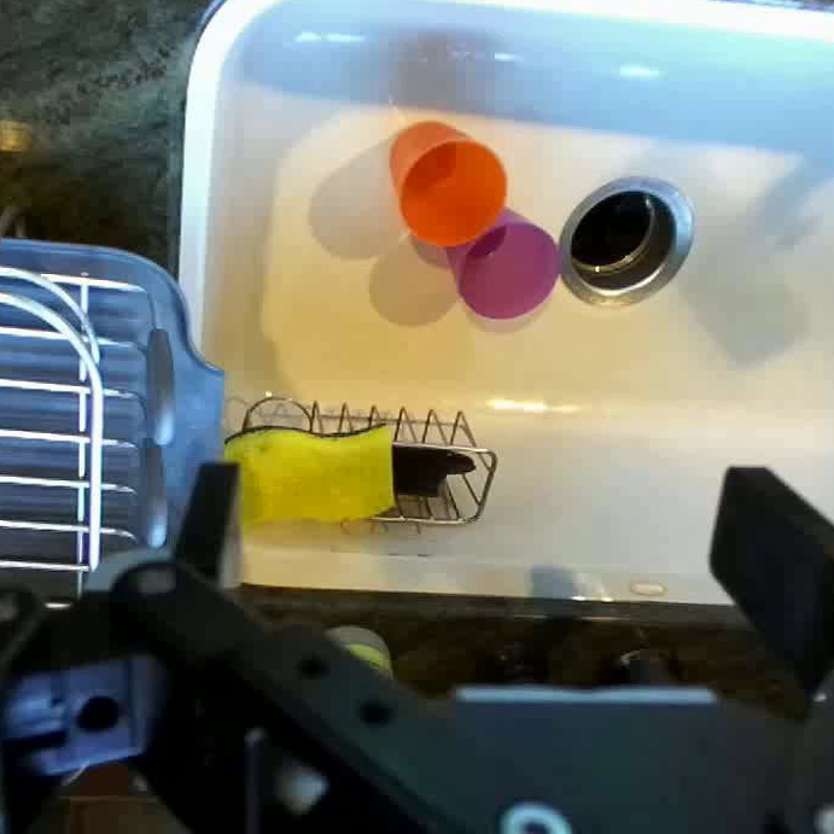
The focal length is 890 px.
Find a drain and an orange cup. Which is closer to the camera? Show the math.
Drain: at (625, 240), depth ≈ 70.8 cm
Orange cup: at (449, 174), depth ≈ 62.3 cm
Compare the depths: 62.3 < 70.8
Closer: orange cup
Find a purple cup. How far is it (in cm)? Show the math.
Position in the image: (508, 262)
Edge pixels: (461, 297), (552, 238)
Size in pixels = √((552 − 461)² + (297 − 238)²) = 108 px
Real size ≈ 7.7 cm
Depth = focal length × real size / size in pixels = 890 × 7.7 / 108 = 63.5 cm
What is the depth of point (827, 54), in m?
0.484
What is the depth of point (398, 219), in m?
0.687
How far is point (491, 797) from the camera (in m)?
0.071
